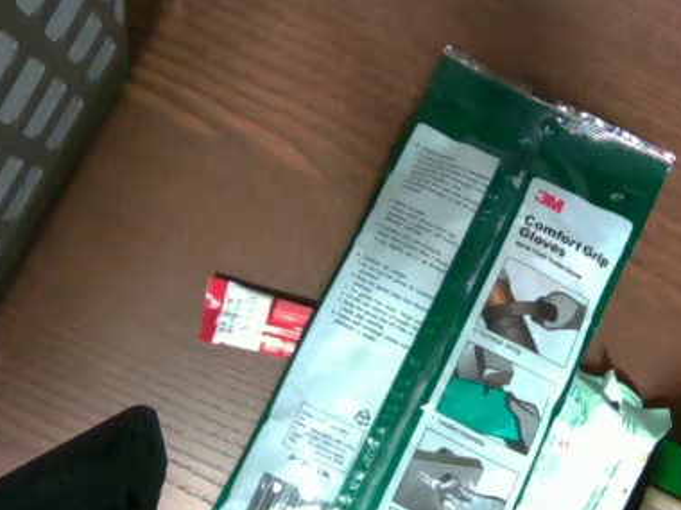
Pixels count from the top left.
What would a ruler say the small red packet located at (257, 317) is, lengthwise (mm)?
=> 52
width of the small red packet located at (257, 317) (mm)?
=> 32
Checking: how far is the small red packet located at (257, 317) from my camera right now (mm)?
=> 302
